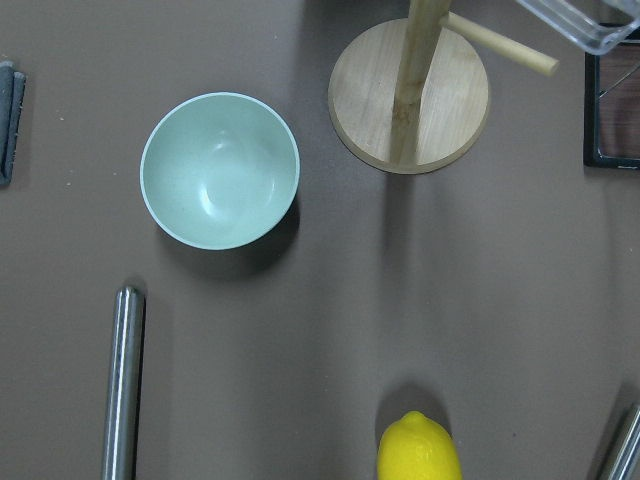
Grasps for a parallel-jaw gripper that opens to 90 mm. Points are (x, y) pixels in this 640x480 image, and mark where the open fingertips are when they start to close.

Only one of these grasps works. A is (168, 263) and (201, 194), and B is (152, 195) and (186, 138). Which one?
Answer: A

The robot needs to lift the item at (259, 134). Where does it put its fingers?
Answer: [[245, 180], [311, 172]]

